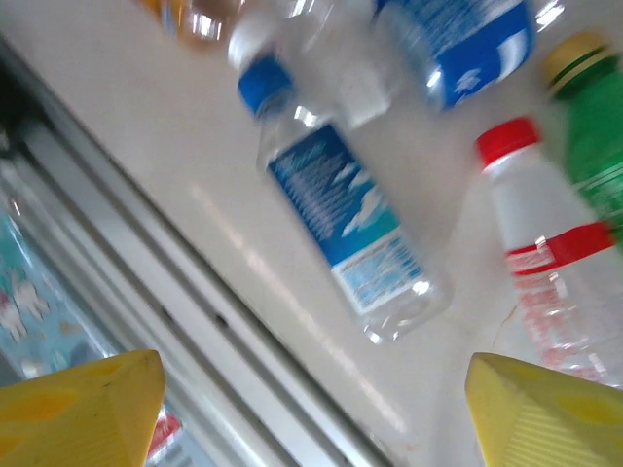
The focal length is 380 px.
Operator: From where this photo was taken, how far away is the spot at pixel [179, 78]?
A. 128 mm
B. 258 mm
C. 64 mm
Robot: B. 258 mm
Operator: Work out how far the metal rail near [146, 292] is from the camera's viewpoint.
A. 147 mm
B. 271 mm
C. 501 mm
Robot: B. 271 mm
Operator: Depth of the spot at pixel [319, 288] from the viewer?
A. 482 mm
B. 245 mm
Robot: B. 245 mm
Operator: how far apart the spot at pixel [67, 101] and the metal rail near [146, 292]
A. 321 mm
B. 72 mm
C. 152 mm
D. 34 mm
Robot: C. 152 mm
Operator: From the camera, how far is the spot at pixel [605, 174]?
A. 170 mm
B. 99 mm
C. 293 mm
D. 58 mm
Robot: A. 170 mm
Operator: Quick one: depth of the spot at pixel [152, 65]?
A. 522 mm
B. 262 mm
C. 1042 mm
Robot: B. 262 mm
